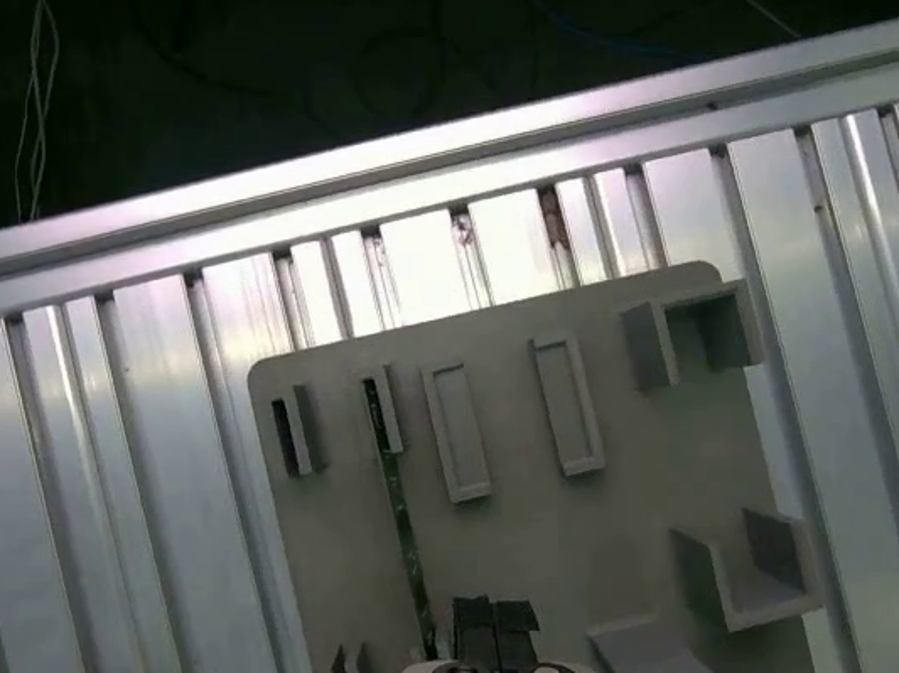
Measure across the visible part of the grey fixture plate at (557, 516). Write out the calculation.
True span ≈ 20.4 cm
Edges: (299, 595), (769, 488)
Span in pixels = √((769 - 299)² + (595 - 488)²) = 482 px
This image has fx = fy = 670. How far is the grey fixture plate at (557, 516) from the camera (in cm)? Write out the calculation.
Depth = focal length × true span / span in pixels = 670 × 20.4 / 482 = 28.4 cm
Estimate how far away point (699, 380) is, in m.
0.286
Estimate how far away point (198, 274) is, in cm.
29.5
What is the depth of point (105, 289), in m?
0.290
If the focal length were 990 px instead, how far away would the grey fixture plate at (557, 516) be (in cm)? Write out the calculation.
Depth = focal length × true span / span in pixels = 990 × 20.4 / 482 = 41.9 cm
